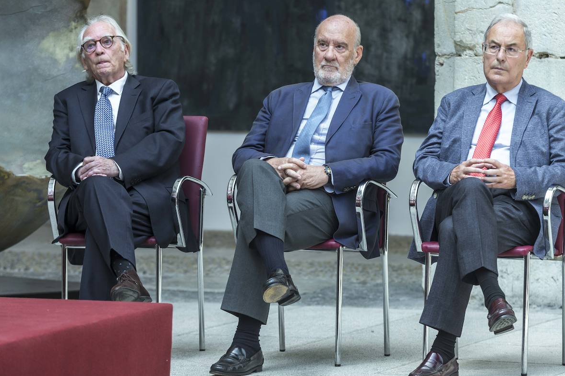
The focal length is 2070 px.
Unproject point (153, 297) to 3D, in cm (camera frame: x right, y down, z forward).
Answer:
(-68, 58, 1087)

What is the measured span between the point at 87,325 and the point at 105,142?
10.4ft

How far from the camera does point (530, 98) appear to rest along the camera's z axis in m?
7.79

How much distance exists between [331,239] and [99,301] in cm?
185

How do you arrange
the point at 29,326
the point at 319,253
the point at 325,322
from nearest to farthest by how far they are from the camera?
the point at 29,326 → the point at 325,322 → the point at 319,253

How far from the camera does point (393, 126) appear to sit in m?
8.17

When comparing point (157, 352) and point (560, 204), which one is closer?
point (157, 352)

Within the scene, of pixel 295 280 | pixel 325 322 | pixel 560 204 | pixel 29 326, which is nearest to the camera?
pixel 29 326

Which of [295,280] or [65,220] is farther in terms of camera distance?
[295,280]

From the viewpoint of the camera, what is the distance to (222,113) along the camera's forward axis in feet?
53.1

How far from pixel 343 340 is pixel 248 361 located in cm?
131

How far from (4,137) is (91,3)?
6.50m

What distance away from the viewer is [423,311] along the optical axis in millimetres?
7141

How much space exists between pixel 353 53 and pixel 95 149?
3.67ft

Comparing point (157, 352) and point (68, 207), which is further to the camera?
point (68, 207)

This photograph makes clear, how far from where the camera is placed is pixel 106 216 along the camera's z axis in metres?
7.65

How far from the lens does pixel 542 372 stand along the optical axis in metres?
7.37

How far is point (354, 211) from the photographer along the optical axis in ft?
25.7

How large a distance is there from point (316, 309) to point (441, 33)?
1504 mm

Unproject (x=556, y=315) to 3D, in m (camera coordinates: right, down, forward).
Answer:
(1.28, 0.60, 9.69)

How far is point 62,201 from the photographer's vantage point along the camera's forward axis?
8.10 m

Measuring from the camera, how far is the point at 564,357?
762 cm

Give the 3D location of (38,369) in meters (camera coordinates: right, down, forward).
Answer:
(-0.59, 0.44, 5.02)
